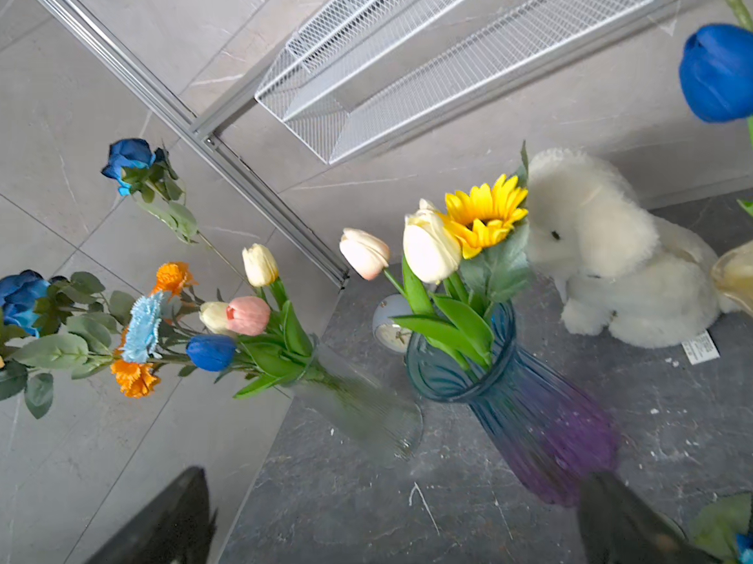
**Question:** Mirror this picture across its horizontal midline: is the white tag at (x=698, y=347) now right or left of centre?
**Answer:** right

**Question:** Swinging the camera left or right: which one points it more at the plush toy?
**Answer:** right

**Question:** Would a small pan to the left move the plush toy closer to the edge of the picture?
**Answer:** yes

